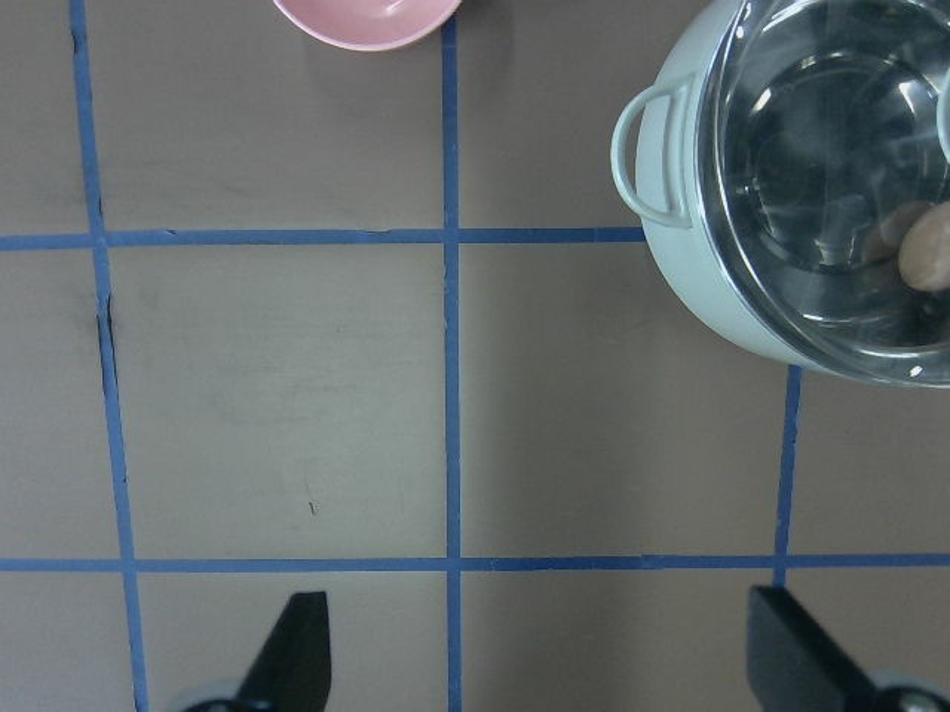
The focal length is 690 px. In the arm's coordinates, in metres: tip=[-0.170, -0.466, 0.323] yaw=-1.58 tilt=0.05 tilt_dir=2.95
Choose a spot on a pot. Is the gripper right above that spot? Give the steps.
Pot: at (796, 122)
Where the gripper would land: (501, 369)
Error right in the image ≈ 0.178 m
Error up in the image ≈ 0.156 m
Image right, in the arm's axes = (cos(yaw), sin(yaw)) = (cos(-1.58), sin(-1.58)) = (-0.009, -1.000)
Image up, in the arm's axes = (-sin(yaw), cos(yaw)) = (1.000, -0.009)
Move = error right · image right + error up · image up = 0.178 · (-0.009, -1.000) + 0.156 · (1.000, -0.009) = (0.154, -0.179) m
New position = tip + move = (-0.170, -0.466) + (0.154, -0.179) = (-0.016, -0.645) m
Distance to move = √(0.154² + (-0.179)²) = 0.236 m
Lined up (within 0.02 m)? 0.236 ≥ 0.02, so no
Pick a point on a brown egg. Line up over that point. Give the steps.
Brown egg: at (925, 248)
Where the gripper would land: (501, 369)
Error right in the image ≈ 0.244 m
Error up in the image ≈ 0.080 m
Image right, in the arm's axes = (cos(yaw), sin(yaw)) = (cos(-1.58), sin(-1.58)) = (-0.009, -1.000)
Image up, in the arm's axes = (-sin(yaw), cos(yaw)) = (1.000, -0.009)
Move = error right · image right + error up · image up = 0.244 · (-0.009, -1.000) + 0.080 · (1.000, -0.009) = (0.078, -0.245) m
New position = tip + move = (-0.170, -0.466) + (0.078, -0.245) = (-0.092, -0.711) m
Distance to move = √(0.078² + (-0.245)²) = 0.257 m
Already lined up (within 0.02 m)? 0.257 ≥ 0.02, so no
